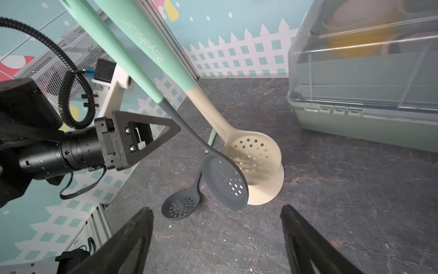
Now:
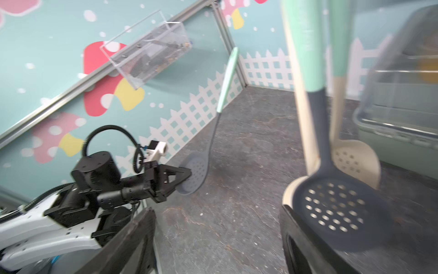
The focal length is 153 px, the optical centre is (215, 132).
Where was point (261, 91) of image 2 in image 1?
[212, 82]
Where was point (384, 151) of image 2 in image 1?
[316, 123]
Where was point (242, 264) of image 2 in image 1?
[215, 265]
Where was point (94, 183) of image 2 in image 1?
moved
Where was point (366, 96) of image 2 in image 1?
[292, 77]
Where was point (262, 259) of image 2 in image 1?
[232, 253]
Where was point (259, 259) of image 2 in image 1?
[229, 254]
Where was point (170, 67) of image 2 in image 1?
hidden
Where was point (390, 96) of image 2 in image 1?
[310, 75]
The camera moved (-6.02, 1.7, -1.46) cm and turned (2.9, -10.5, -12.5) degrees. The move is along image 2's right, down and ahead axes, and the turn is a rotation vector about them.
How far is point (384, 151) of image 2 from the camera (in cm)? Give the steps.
Same point in image 1: (316, 123)
Lens distortion: small
With the camera's turn undone = (316, 123) rotated by (-2.9, 10.5, 12.5) degrees = (361, 159)
Disparity in x = 361 - 384 = -23 px
Pixels from centre = 361 - 215 = 146 px
Depth = (focal length · move right - pixels from centre · move ahead) / disparity = (153 · (-6.02) - 146 · (-1.46)) / (-23) = (-921.06 - (-213.16)) / (-23) = -707.9 / (-23) = 30.8 cm
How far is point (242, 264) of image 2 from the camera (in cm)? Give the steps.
Same point in image 1: (215, 265)
Lens distortion: small, but non-square pixels can throw off triangulation
Estimated depth ≈ 33.0 cm
